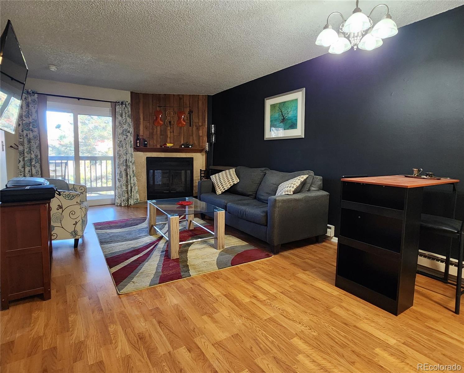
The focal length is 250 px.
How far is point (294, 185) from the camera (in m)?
3.094
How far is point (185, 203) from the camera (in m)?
3.205
